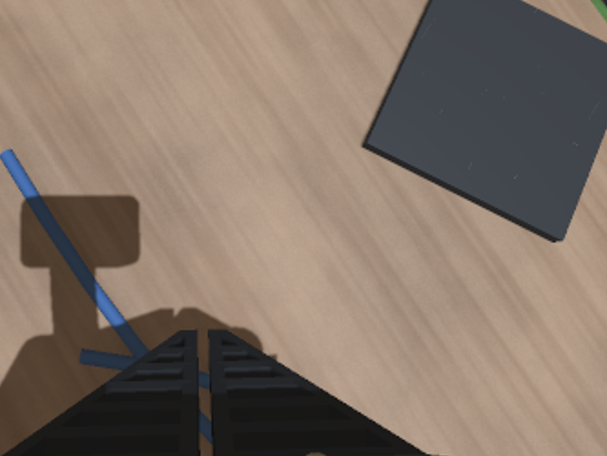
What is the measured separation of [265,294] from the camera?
229 mm

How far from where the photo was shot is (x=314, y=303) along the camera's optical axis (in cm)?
23.3

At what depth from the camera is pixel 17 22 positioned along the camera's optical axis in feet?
0.713

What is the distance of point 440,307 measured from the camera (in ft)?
0.800

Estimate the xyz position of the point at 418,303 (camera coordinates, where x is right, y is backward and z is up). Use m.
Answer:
(0.041, -0.242, -0.028)

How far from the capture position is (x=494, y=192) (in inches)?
9.74

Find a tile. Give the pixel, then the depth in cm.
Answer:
(500, 104), 25.2 cm

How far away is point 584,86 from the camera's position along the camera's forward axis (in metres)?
0.262

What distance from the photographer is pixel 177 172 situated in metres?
0.226

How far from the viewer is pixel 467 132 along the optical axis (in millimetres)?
248
